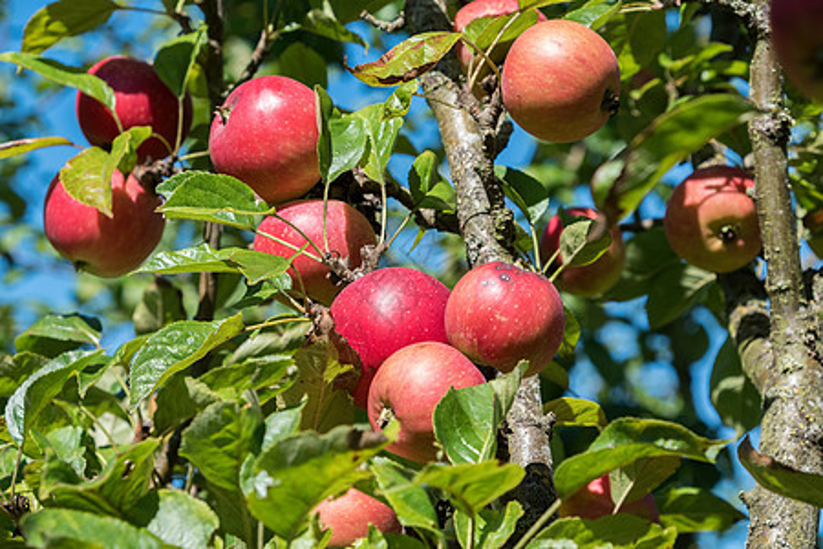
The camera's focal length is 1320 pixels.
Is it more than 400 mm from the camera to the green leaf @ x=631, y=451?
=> Yes
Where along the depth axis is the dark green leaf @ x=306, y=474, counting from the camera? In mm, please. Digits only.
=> 610
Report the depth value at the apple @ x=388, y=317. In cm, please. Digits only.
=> 82.6
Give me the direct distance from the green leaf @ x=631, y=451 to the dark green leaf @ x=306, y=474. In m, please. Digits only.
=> 0.166
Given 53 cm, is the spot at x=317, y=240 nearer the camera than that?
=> No
